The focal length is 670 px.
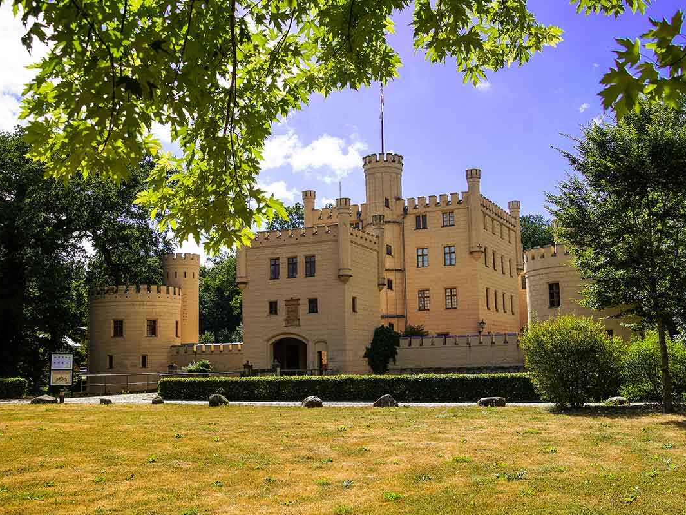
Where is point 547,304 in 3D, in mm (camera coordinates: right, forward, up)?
(11308, 36501, -2596)

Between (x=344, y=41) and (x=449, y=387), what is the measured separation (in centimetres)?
1973

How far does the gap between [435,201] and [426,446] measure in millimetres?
34885

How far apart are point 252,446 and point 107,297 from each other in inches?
1221

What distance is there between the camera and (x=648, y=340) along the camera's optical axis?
21172 mm

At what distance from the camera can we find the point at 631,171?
19.4 metres

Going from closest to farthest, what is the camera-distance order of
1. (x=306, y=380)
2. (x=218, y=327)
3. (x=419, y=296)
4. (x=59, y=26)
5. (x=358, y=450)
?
(x=59, y=26) → (x=358, y=450) → (x=306, y=380) → (x=419, y=296) → (x=218, y=327)

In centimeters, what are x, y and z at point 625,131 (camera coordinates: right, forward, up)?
(840, 1963, 376)

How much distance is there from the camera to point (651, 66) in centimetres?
395

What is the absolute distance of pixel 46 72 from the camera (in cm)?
535

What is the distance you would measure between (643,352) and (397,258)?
28.0 m

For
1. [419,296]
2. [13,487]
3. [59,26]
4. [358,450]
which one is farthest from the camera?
[419,296]

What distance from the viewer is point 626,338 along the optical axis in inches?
1339

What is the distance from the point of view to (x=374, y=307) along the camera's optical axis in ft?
133

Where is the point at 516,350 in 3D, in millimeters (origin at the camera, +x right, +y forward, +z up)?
(9672, 36945, -5213)

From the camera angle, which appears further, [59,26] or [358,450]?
[358,450]

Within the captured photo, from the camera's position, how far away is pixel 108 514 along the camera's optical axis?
883 cm

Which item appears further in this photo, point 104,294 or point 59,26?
point 104,294

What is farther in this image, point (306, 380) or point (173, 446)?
point (306, 380)

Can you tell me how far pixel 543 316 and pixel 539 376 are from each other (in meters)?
16.8

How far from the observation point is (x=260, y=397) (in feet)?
88.9

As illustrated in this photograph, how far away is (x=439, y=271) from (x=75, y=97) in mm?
42358

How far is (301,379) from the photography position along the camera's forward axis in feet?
87.8
